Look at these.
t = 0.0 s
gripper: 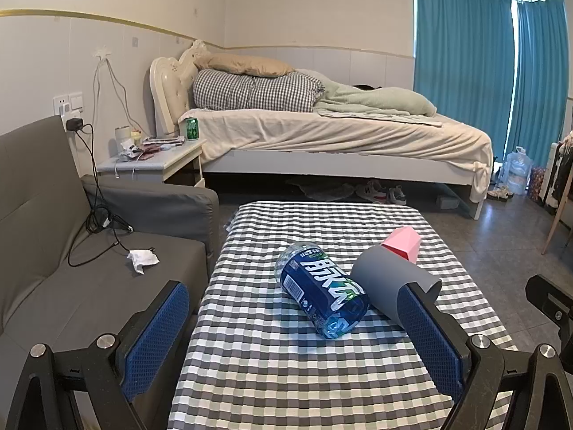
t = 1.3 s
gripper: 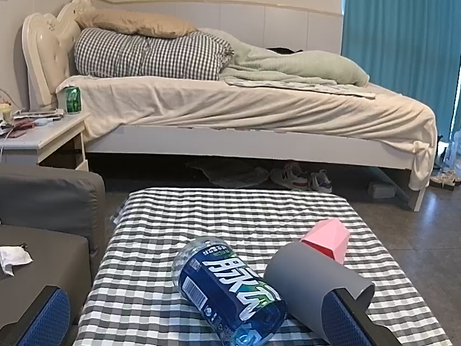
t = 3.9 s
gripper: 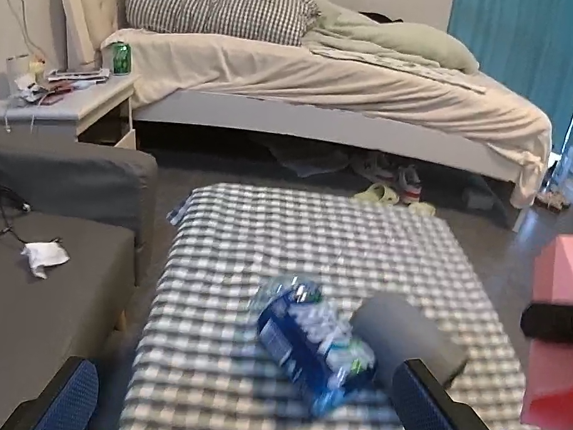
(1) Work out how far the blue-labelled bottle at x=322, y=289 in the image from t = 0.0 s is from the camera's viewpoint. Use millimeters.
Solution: about 269 millimetres
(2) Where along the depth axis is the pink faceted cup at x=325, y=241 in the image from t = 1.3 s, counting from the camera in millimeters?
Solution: about 349 millimetres
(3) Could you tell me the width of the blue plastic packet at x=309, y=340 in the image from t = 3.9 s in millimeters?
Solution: about 63 millimetres
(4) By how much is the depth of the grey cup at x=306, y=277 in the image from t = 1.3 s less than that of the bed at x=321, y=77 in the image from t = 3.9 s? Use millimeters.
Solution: 1034 millimetres
